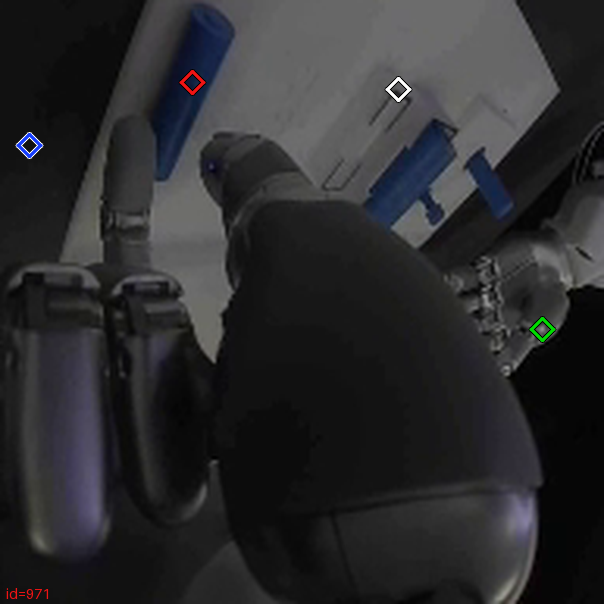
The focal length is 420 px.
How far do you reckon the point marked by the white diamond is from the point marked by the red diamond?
~12.6 cm
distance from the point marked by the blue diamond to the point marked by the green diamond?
~44.9 cm
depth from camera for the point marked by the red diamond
~10.9 cm
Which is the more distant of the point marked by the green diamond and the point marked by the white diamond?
the point marked by the green diamond
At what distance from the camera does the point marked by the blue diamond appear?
~11.0 cm
